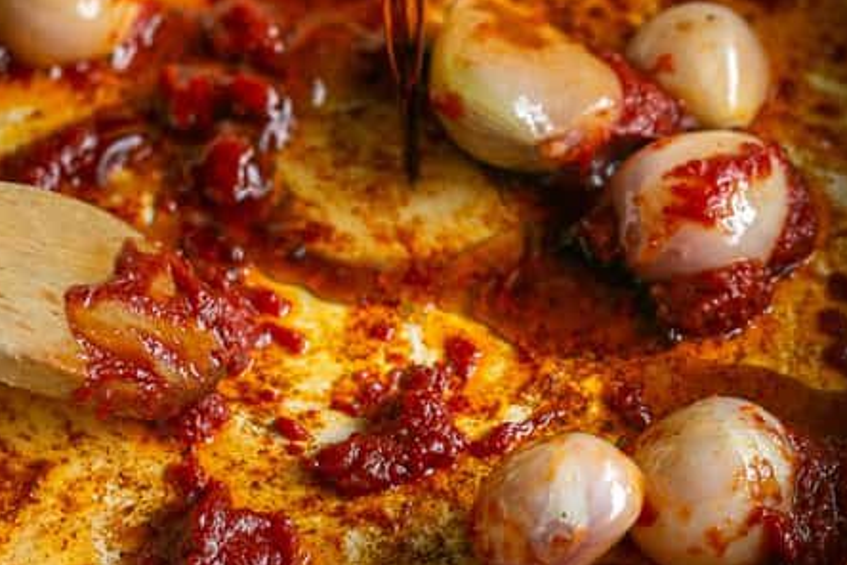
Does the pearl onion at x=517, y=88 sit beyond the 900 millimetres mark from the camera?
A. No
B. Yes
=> A. No
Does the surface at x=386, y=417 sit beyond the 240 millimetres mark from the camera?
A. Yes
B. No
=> A. Yes
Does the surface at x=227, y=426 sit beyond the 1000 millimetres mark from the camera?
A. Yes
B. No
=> B. No
